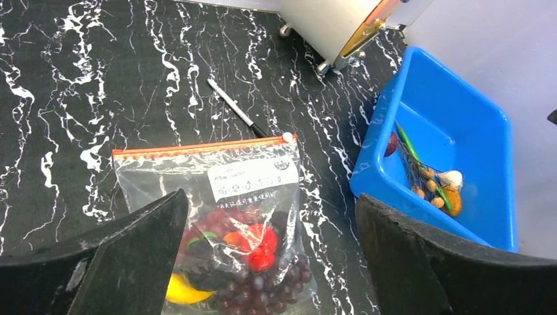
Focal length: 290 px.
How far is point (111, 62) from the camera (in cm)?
47.9
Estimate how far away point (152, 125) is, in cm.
46.2
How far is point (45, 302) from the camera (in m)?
0.06
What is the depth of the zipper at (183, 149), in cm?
40.6
